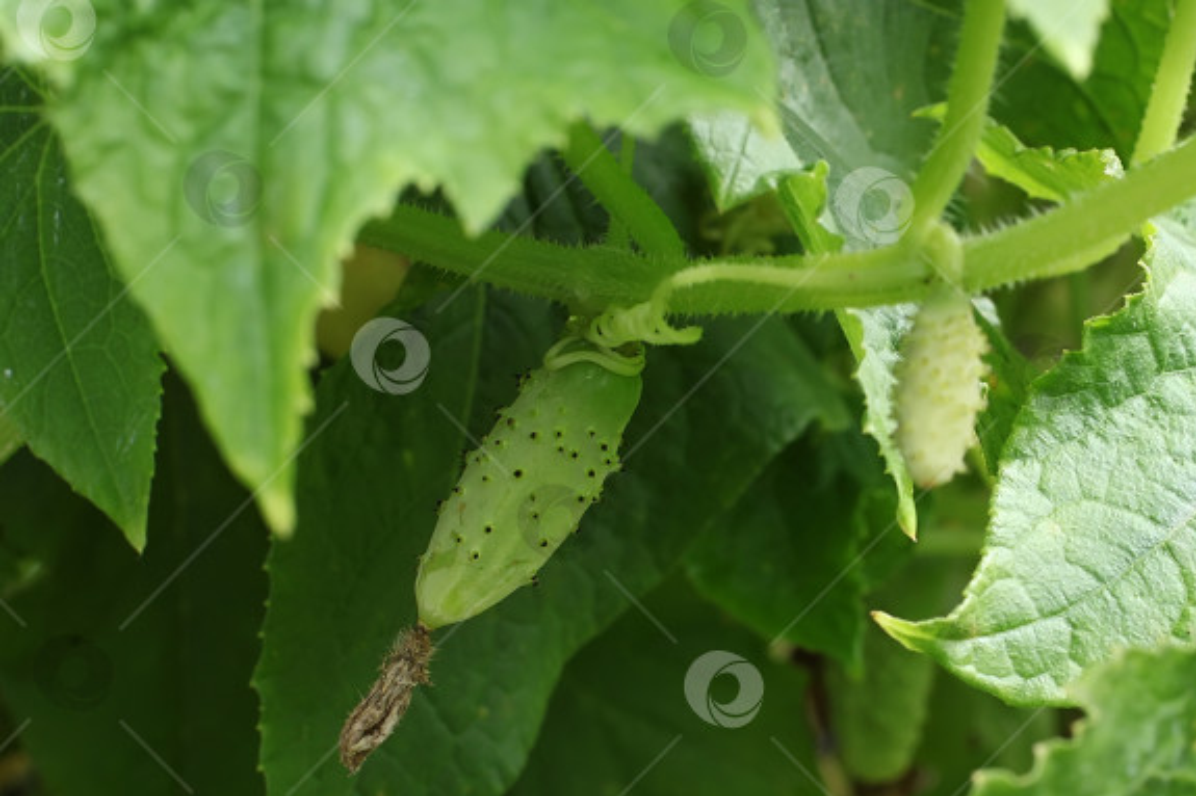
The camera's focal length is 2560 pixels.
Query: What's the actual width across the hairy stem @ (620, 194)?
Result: about 0.6 centimeters
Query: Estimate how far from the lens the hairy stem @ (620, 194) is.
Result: about 38.8 centimeters
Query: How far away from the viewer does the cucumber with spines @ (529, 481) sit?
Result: about 36.9 centimeters
